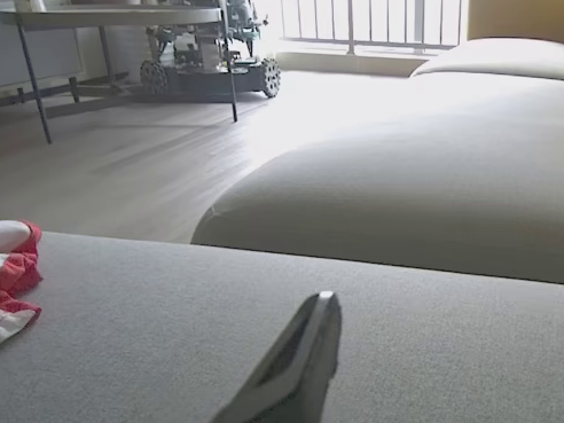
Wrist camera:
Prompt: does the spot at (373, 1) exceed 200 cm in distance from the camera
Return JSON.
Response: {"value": true}

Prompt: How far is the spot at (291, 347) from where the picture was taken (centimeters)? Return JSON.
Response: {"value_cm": 9.5}

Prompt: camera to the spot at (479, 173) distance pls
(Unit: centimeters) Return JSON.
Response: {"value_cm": 69.0}

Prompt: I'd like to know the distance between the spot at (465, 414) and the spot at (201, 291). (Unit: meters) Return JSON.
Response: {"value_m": 0.216}

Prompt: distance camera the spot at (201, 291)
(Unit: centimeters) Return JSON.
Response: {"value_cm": 41.7}

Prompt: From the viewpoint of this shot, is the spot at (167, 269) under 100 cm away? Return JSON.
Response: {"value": true}

